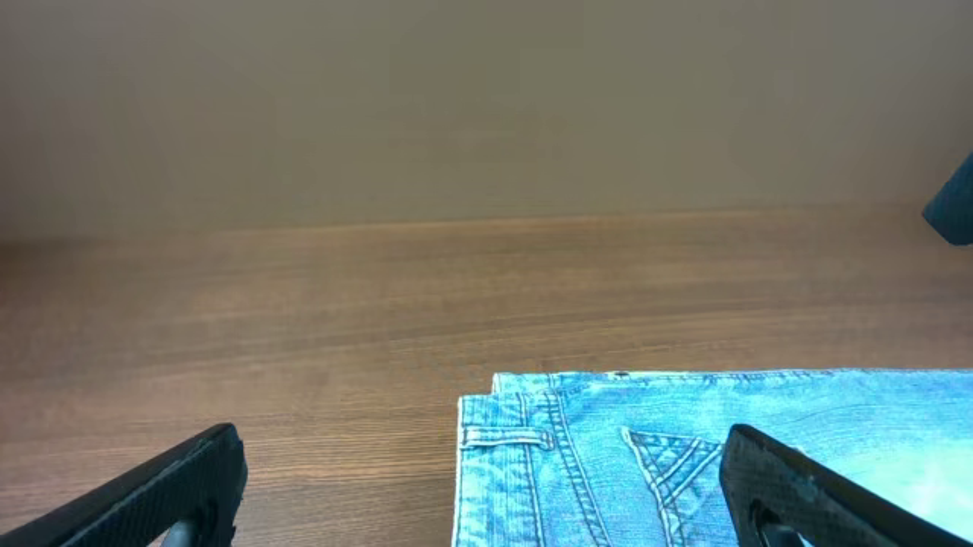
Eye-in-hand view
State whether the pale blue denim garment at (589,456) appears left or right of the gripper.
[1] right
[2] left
[1]

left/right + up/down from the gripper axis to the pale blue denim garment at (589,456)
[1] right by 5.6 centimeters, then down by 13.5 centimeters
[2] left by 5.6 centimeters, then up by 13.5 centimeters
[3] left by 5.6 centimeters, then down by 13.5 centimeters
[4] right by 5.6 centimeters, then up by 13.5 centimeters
[1]

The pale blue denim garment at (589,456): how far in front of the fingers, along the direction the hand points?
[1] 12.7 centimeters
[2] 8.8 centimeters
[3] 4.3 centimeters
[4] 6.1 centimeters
[1]

